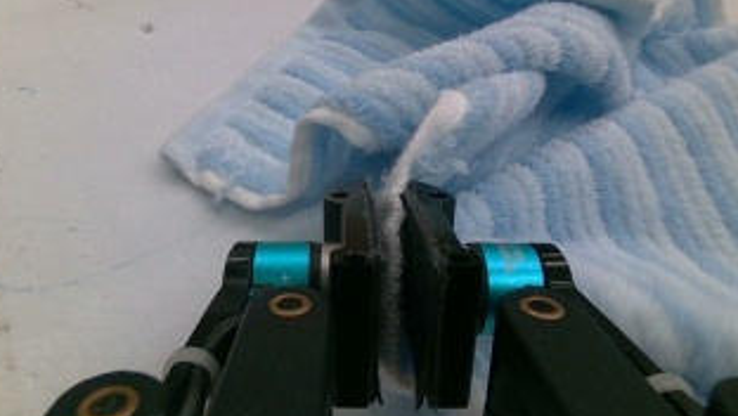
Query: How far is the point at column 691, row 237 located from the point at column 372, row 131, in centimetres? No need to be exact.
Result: About 10 cm, straight-line.
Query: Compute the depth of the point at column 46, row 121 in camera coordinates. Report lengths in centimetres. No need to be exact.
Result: Somewhere near 17 cm.
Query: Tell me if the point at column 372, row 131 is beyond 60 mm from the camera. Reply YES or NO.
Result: YES
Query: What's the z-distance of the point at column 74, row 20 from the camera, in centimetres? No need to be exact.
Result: Close to 22 cm.
